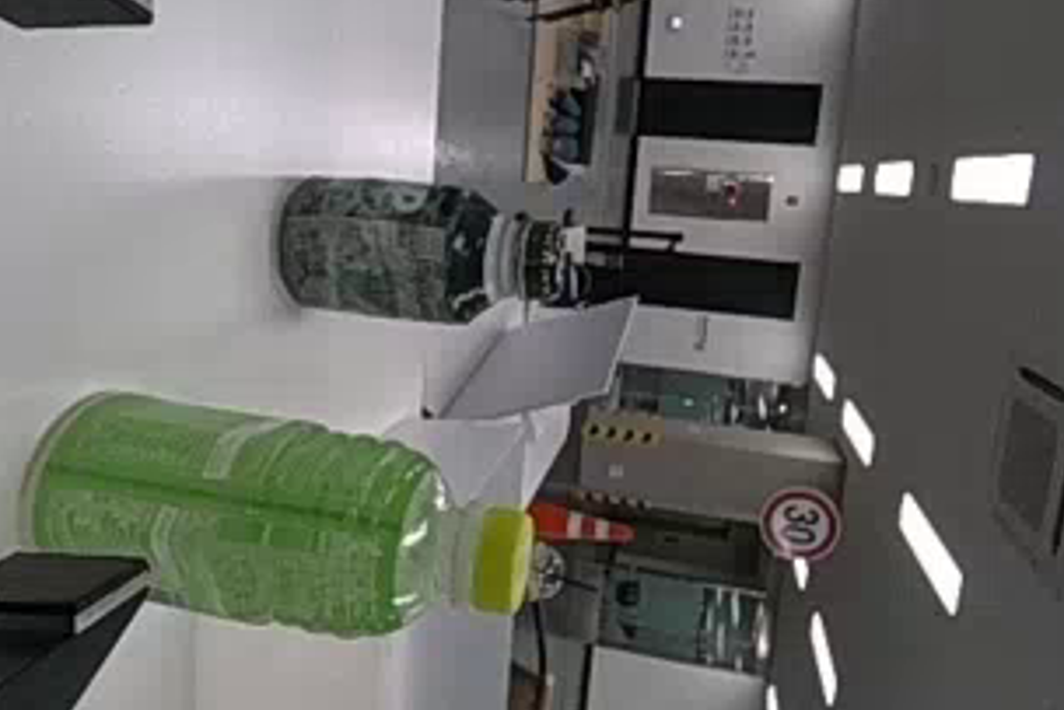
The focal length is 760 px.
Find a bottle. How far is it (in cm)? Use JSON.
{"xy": [295, 529], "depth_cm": 21.3}
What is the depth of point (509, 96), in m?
4.30
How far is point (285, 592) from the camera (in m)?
0.21
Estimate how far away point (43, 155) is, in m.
0.23
